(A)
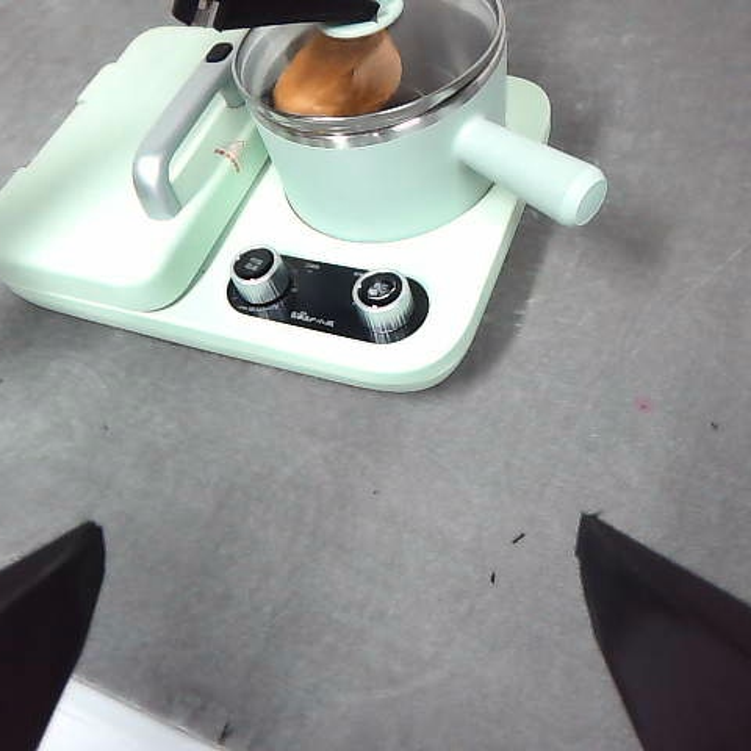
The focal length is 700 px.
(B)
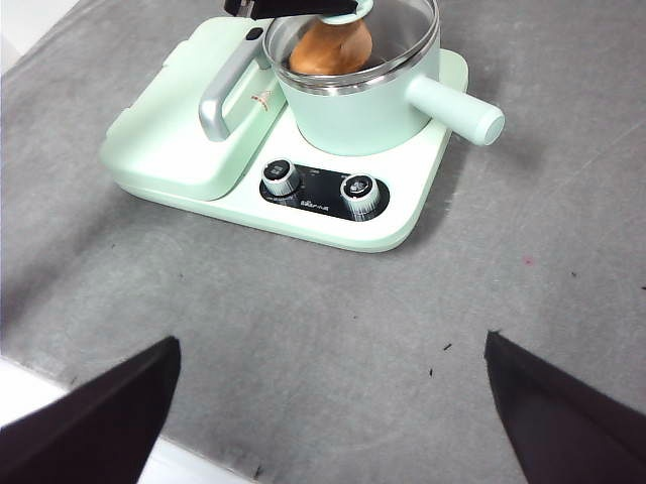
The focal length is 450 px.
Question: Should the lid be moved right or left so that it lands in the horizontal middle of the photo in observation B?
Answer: Right

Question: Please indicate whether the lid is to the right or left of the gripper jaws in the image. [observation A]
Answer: Left

